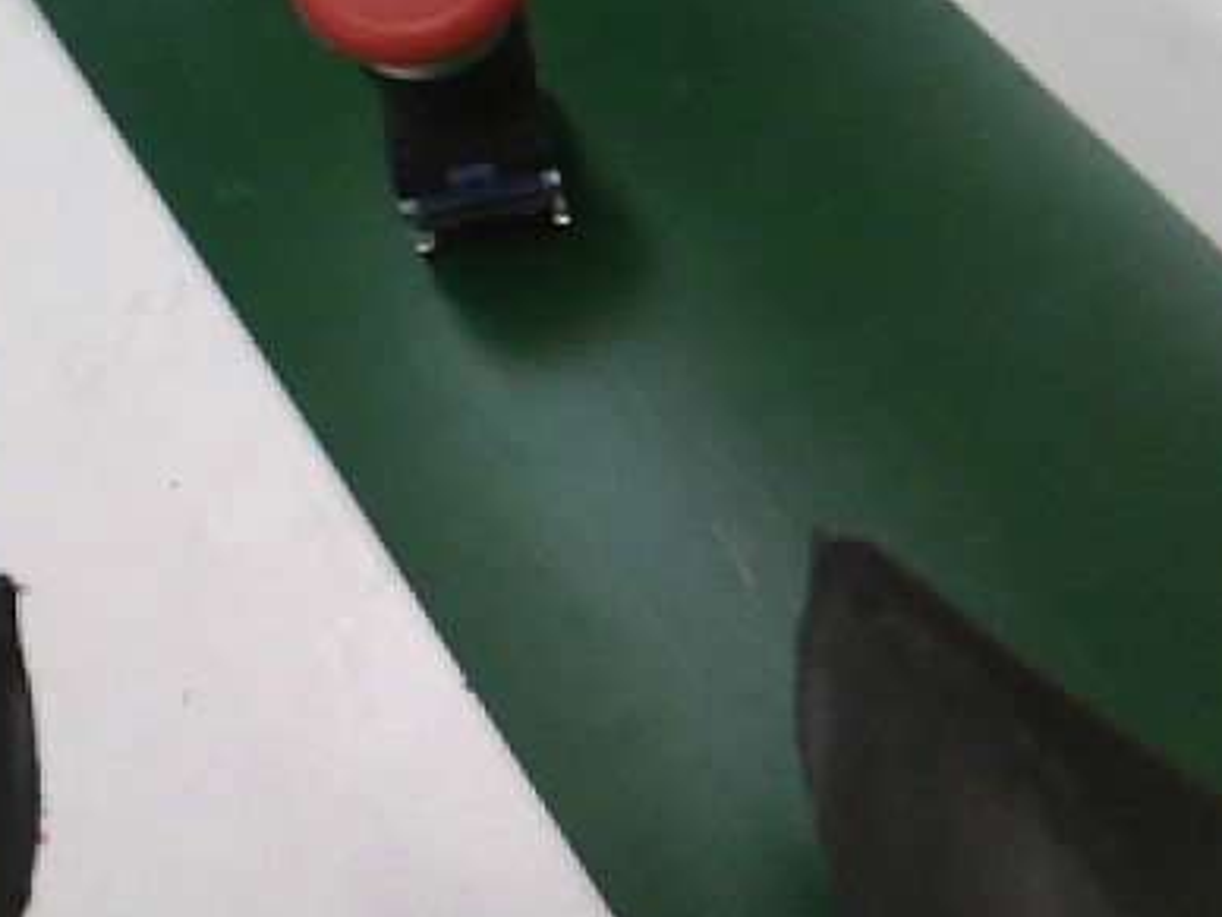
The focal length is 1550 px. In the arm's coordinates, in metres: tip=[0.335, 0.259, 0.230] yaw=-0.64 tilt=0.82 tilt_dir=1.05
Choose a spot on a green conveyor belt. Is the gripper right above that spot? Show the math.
Green conveyor belt: at (861, 291)
Where the gripper would land: (570, 888)
Error right in the image ≈ 0.059 m
Error up in the image ≈ 0.091 m
Image right, in the arm's axes = (cos(yaw), sin(yaw)) = (cos(-0.64), sin(-0.64)) = (0.802, -0.597)
Image up, in the arm's axes = (-sin(yaw), cos(yaw)) = (0.597, 0.802)
Move = error right × image right + error up × image up = 0.059 × (0.802, -0.597) + 0.091 × (0.597, 0.802) = (0.102, 0.038) m
Goal = tip + move = (0.335, 0.259) + (0.102, 0.038) = (0.437, 0.297) m
Length of the move = √(0.102² + 0.038²) = 0.109 m
Lined up (within 0.02 m)? 0.109 ≥ 0.02, so no
